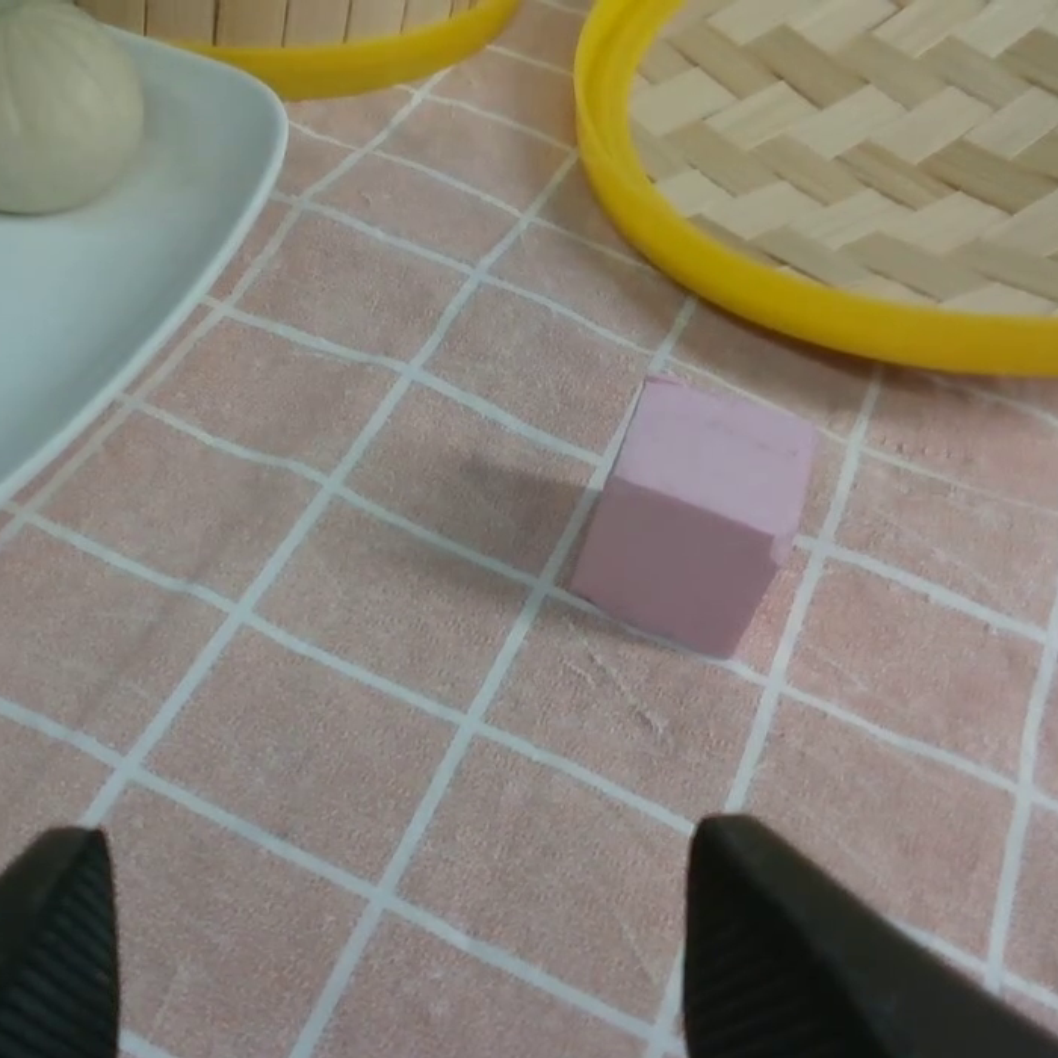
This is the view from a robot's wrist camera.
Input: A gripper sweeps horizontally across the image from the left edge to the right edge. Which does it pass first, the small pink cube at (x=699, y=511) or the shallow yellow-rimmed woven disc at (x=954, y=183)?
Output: the small pink cube
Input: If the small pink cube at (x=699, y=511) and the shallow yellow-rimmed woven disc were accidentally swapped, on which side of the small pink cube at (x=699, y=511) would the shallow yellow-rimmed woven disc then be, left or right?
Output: left
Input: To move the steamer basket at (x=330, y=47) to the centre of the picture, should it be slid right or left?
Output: right
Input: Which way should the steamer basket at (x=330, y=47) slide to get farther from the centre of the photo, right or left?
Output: left
